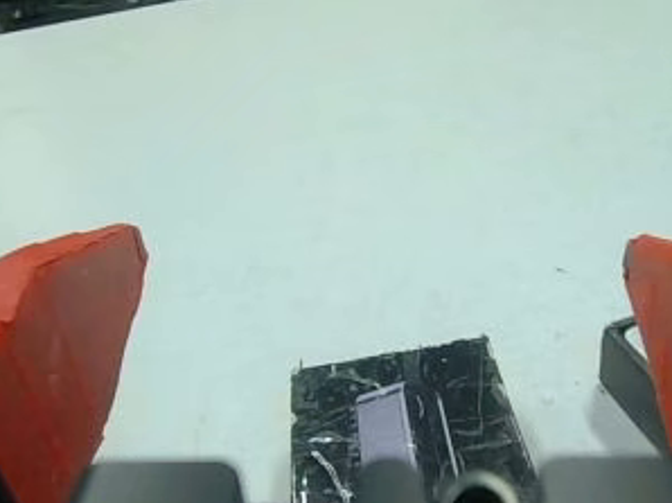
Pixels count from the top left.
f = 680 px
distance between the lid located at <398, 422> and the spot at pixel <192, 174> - 0.235 m
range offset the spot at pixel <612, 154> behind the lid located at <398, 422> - 0.156 m
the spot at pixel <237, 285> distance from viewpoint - 0.258 m
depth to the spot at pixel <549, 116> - 0.351 m
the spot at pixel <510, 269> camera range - 0.239 m
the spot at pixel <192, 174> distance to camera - 0.354 m
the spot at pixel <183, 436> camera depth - 0.193 m
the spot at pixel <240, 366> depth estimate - 0.216 m
